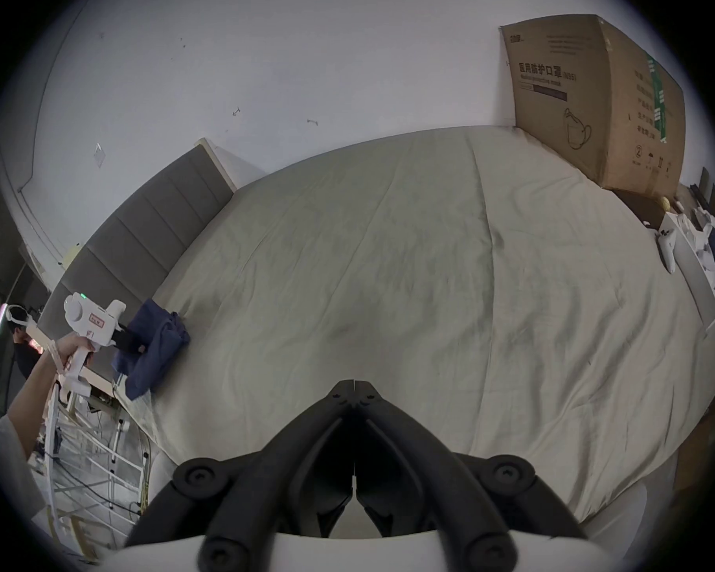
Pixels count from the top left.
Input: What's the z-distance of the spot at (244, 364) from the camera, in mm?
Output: Roughly 296 millimetres
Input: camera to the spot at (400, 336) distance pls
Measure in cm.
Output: Roughly 25.8 centimetres
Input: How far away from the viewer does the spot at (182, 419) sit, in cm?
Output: Roughly 25.3 centimetres
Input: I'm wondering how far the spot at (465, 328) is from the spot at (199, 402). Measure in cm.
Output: Roughly 40.6 centimetres
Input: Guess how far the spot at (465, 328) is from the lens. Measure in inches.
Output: Roughly 9.4 inches
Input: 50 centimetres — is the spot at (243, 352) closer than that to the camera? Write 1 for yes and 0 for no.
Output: 1
